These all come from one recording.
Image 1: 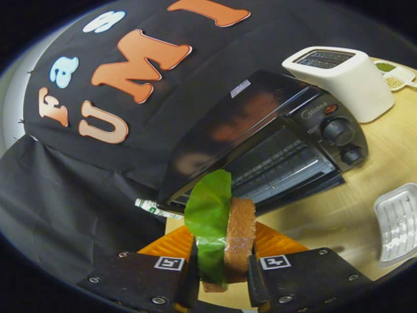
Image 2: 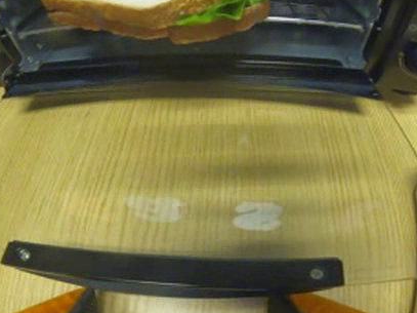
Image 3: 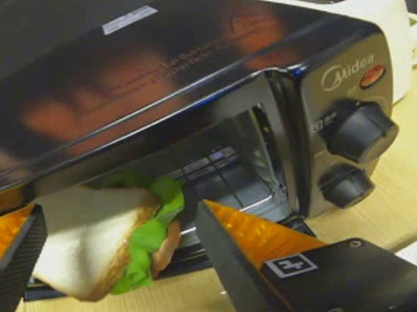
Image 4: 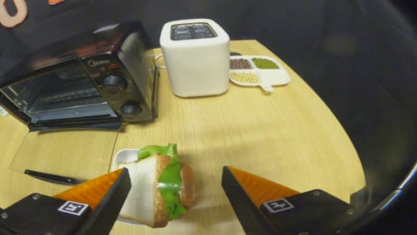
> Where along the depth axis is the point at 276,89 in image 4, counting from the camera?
roughly 37.4 cm
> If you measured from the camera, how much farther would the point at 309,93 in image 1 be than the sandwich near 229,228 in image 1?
roughly 3.6 cm
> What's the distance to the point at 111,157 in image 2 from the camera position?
roughly 20.0 cm
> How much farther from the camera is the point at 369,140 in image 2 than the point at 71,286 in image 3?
5.4 cm
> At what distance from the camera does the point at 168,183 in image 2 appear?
roughly 18.7 cm
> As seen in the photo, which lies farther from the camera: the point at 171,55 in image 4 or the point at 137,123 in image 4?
the point at 137,123 in image 4
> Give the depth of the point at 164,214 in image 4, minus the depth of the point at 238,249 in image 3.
2.3 cm
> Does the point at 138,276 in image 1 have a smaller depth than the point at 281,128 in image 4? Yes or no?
yes
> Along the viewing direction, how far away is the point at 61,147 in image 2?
roughly 20.8 cm
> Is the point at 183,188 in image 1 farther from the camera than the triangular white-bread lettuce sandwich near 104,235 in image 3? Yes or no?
yes
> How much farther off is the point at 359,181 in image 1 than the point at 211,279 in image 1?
roughly 9.1 cm
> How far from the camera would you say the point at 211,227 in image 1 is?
roughly 9.4 cm
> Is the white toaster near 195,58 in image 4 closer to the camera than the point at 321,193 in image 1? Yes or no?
no
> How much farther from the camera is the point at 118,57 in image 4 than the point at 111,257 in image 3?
4.4 cm
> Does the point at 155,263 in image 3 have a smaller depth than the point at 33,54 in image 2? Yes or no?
yes
